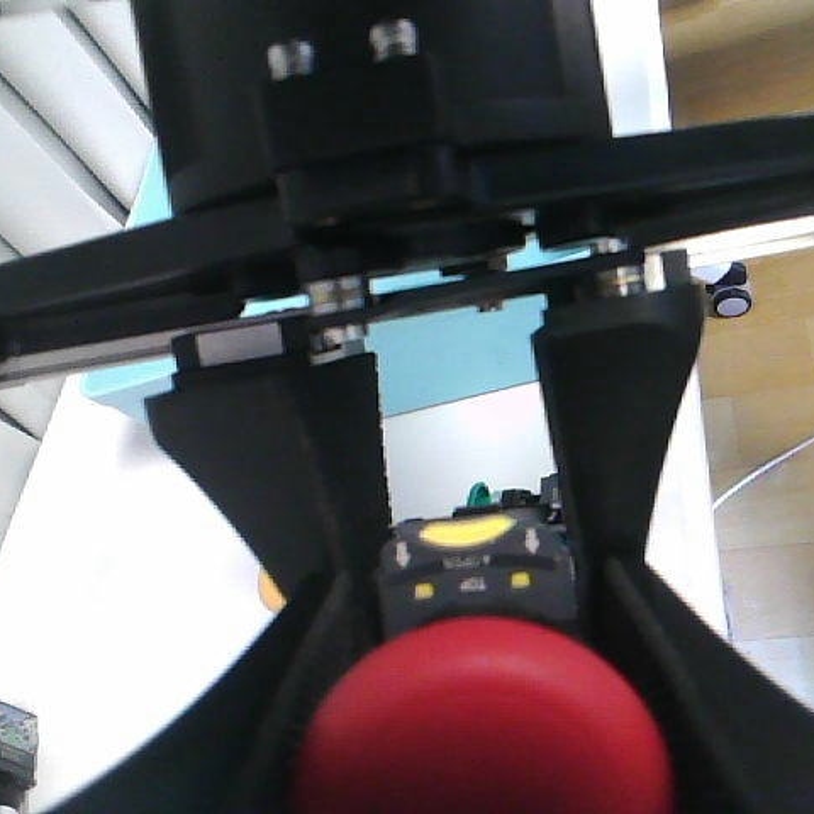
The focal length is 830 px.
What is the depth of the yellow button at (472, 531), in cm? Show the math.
Physical size ≈ 1.3 cm
Edges: (421, 537), (510, 528)
Size in pixels = √((510 - 421)² + (537 - 528)²) = 89 px
Depth = focal length × physical size / size in pixels = 830 × 1.3 / 89 = 12.1 cm
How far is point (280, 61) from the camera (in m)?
0.10
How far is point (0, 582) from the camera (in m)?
0.55
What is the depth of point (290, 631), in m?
0.09
